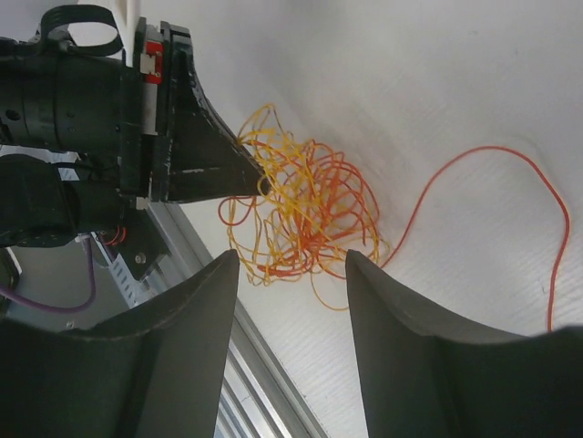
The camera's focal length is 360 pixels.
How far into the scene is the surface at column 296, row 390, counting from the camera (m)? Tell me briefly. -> The depth of the surface at column 296, row 390 is 0.343 m.
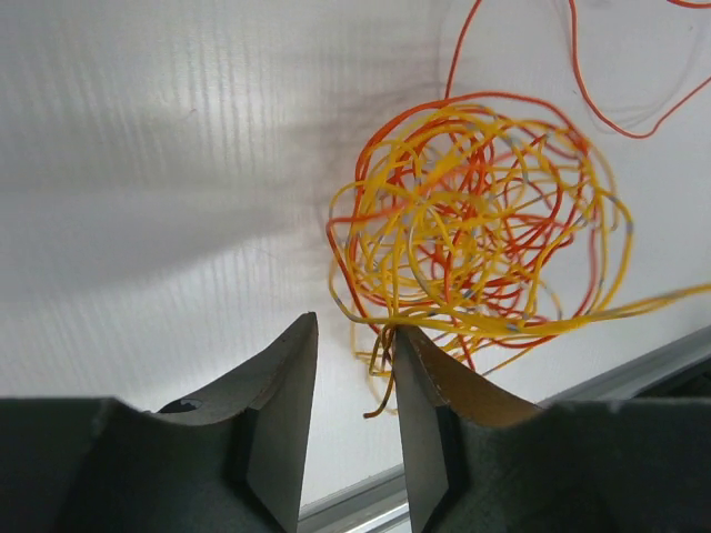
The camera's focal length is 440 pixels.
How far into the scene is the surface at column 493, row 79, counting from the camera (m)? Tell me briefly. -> The depth of the surface at column 493, row 79 is 0.203 m.
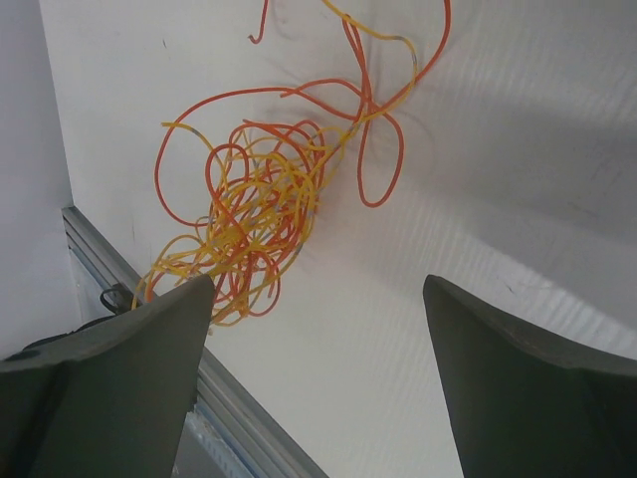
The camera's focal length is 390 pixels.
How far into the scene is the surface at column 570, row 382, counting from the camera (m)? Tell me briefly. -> The depth of the surface at column 570, row 382 is 0.062 m.
